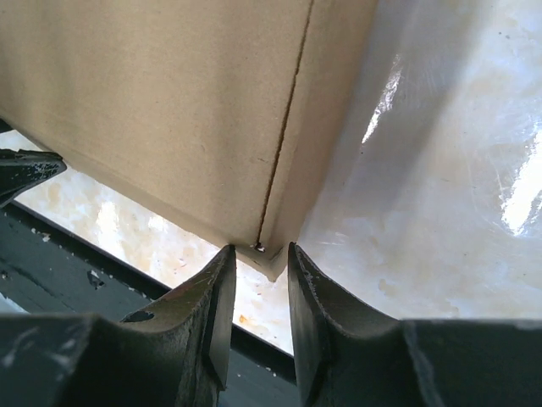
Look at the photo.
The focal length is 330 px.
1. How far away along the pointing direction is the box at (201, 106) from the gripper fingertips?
approximately 26 millimetres
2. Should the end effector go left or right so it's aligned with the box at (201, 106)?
left
